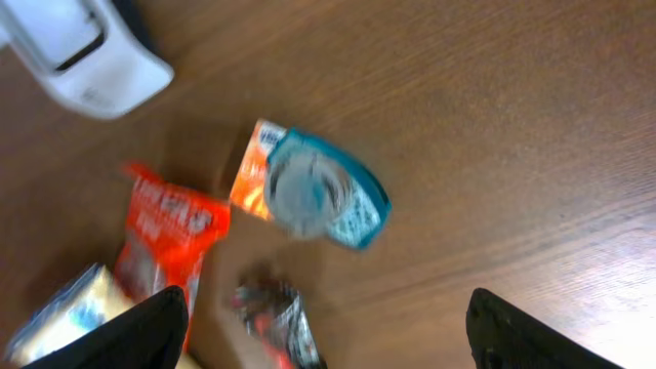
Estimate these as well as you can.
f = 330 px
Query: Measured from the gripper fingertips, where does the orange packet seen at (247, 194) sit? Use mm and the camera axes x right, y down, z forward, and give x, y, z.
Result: [-66, -26, 191]
